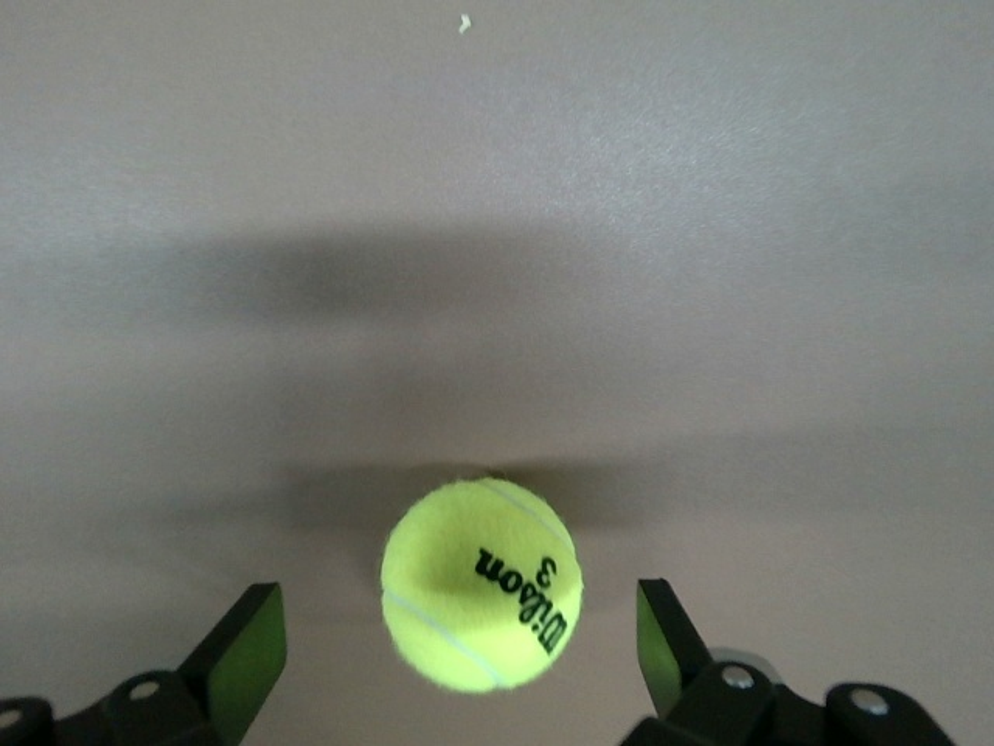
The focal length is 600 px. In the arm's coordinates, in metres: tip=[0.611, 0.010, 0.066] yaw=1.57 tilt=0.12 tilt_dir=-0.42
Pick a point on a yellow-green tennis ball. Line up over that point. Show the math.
Yellow-green tennis ball: pixel (482, 578)
Going straight down, the gripper lands at: (466, 563)
Error right in the image ≈ 0.005 m
Error up in the image ≈ -0.005 m
Image right, in the arm's axes = (cos(yaw), sin(yaw)) = (cos(1.57), sin(1.57)) = (0.001, 1.000)
Image up, in the arm's axes = (-sin(yaw), cos(yaw)) = (-1.000, 0.001)
Move = error right × image right + error up × image up = 0.005 × (0.001, 1.000) + (-0.005) × (-1.000, 0.001) = (0.005, 0.005) m
Goal = tip + move = (0.611, 0.010) + (0.005, 0.005) = (0.616, 0.015) m
Length of the move = √(0.005² + 0.005²) = 0.007 m
Lined up before the move (within 0.02 m)? 0.007 < 0.02, so yes
